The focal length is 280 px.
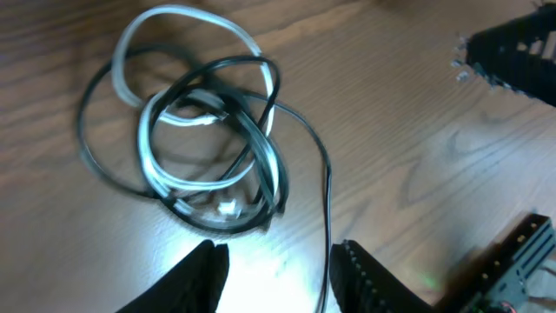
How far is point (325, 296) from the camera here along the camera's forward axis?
306mm

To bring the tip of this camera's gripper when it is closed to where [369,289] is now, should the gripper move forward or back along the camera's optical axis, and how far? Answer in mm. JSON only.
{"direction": "back", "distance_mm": 27}

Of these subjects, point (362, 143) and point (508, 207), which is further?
point (508, 207)

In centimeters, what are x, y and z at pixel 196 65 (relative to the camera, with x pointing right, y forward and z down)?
(-6.9, 23.5, -7.6)

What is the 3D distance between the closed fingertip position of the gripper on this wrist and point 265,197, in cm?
16.6

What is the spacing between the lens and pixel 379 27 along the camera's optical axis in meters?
0.30

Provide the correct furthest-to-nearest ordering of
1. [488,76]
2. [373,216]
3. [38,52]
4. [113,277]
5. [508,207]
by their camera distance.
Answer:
[508,207]
[373,216]
[113,277]
[38,52]
[488,76]

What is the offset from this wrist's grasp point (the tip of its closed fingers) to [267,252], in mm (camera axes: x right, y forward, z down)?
(-12, 180, 60)

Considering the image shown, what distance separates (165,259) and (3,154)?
0.14m

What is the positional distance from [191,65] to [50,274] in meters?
0.19

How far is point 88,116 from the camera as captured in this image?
8.21 inches

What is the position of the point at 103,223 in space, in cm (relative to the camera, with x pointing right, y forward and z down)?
(-13.8, 21.9, 5.2)

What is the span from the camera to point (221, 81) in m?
0.24

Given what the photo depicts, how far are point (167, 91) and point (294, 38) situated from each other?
126 mm

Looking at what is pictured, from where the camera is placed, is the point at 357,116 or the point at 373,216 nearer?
the point at 357,116

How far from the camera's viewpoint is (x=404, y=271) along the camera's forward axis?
1.144 ft

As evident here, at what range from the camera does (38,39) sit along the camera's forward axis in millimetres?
194

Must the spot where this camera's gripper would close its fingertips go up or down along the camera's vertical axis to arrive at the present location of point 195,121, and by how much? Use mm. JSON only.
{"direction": "up", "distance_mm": 64}

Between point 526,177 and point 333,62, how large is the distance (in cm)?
37.9

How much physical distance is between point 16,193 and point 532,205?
2.089 feet

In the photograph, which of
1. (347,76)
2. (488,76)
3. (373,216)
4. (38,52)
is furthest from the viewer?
(373,216)

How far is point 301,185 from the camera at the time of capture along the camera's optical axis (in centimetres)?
28.3

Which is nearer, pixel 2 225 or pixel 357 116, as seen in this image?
pixel 2 225

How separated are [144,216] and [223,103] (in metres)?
0.11

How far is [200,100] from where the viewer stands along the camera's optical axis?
0.23 meters

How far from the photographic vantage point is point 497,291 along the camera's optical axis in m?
0.38

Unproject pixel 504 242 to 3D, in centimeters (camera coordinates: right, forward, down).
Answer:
(34.0, 42.3, 12.9)
